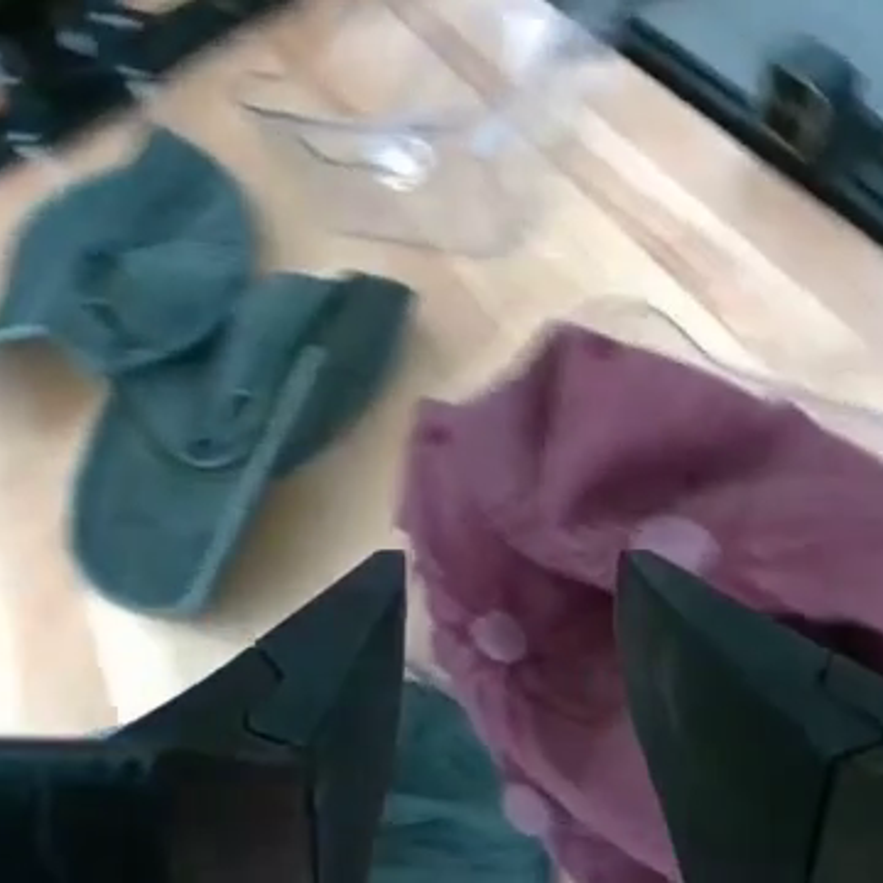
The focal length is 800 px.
Prompt: Operator question: is the maroon fabric hat on the right of the gripper?
A) No B) Yes
Response: B) Yes

Prompt: Still short of the maroon fabric hat after the jaws advance 20cm straight ahead?
A) No B) Yes
Response: A) No

